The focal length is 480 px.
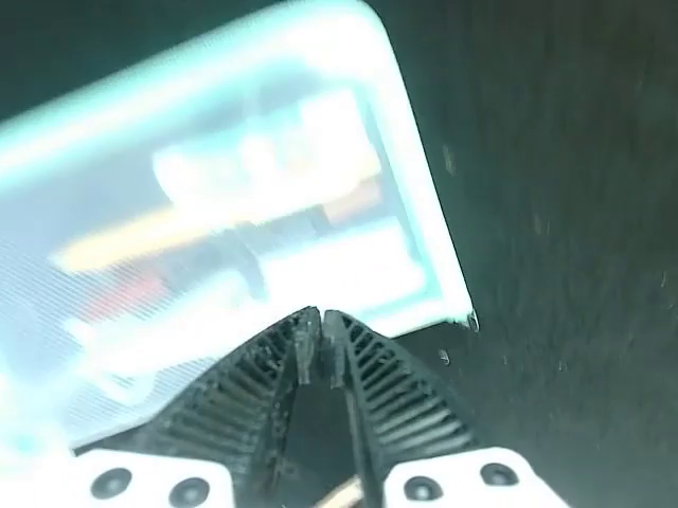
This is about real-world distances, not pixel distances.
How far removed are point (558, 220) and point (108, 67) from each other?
214 millimetres

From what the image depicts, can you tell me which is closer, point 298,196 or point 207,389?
point 207,389

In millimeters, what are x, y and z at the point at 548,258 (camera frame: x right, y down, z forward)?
(95, 2, 232)

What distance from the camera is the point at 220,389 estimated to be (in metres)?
0.099

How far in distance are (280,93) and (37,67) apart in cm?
10.5

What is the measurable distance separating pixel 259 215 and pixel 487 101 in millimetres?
117

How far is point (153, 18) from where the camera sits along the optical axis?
0.199 meters

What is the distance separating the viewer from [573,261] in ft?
0.760

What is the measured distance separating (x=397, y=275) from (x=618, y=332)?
11.5 centimetres

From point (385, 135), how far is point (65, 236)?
0.528 feet

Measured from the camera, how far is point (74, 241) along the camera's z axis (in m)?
0.233

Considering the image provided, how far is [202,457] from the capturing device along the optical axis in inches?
3.24

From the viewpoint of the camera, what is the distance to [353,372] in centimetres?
10.7

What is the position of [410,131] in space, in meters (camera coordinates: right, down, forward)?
(0.027, -0.055, 0.216)

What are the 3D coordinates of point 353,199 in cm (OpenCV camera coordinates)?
(0.1, -2.6, 22.3)

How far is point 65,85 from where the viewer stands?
0.209 metres

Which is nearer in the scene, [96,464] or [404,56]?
[96,464]

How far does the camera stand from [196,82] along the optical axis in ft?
0.684

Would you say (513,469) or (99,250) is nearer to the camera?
(513,469)

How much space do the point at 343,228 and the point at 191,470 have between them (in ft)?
0.532

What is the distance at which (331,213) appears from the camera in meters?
0.225
